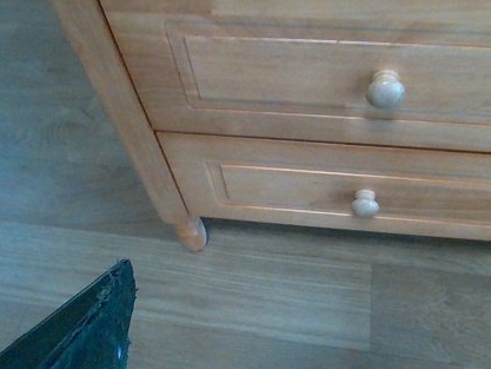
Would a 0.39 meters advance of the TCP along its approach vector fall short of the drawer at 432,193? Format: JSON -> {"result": false}
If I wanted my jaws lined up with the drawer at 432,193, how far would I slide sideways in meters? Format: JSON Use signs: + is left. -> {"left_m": -0.133}
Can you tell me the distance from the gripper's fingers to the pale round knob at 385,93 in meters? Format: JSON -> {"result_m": 0.231}
